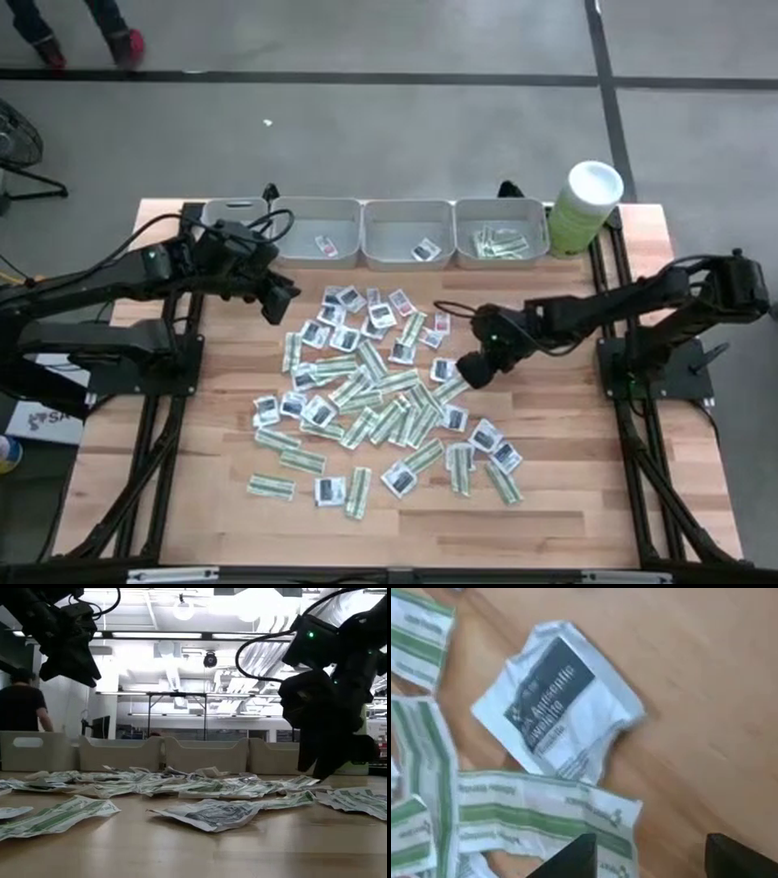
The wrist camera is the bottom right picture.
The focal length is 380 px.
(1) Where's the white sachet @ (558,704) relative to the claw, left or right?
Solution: left
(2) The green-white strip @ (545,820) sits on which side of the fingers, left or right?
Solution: left
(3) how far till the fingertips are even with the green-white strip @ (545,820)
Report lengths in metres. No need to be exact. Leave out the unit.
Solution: 0.03
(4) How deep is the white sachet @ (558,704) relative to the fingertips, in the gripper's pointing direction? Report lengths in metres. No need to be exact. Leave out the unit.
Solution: 0.03
